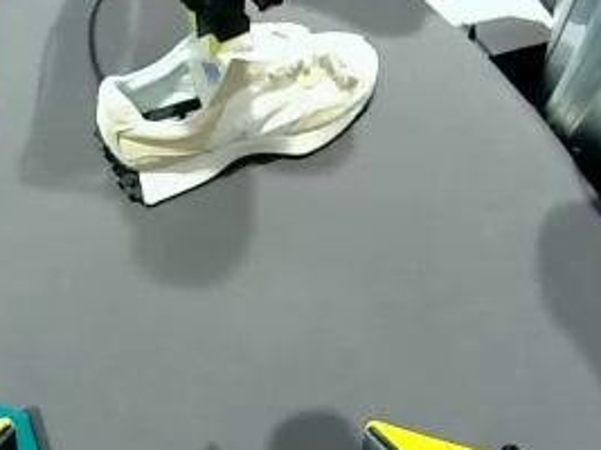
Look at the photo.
(1) how far away is the surface at (422, 145) from the camera in this shot
Solution: I'd say 48 centimetres.
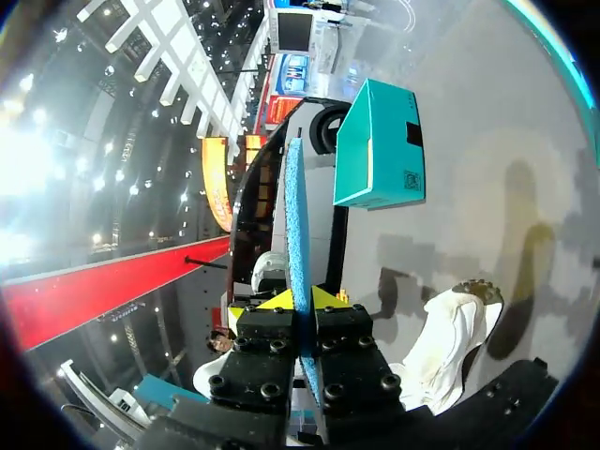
(2) how far away is the surface at (150, 320) from the camera in this shot
Solution: I'd say 452 centimetres.
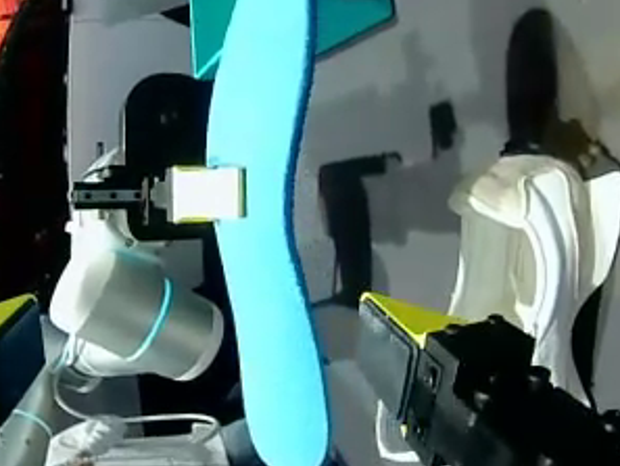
(3) how far away is the surface at (575, 97) from the camera in this shot
Solution: I'd say 26 centimetres.
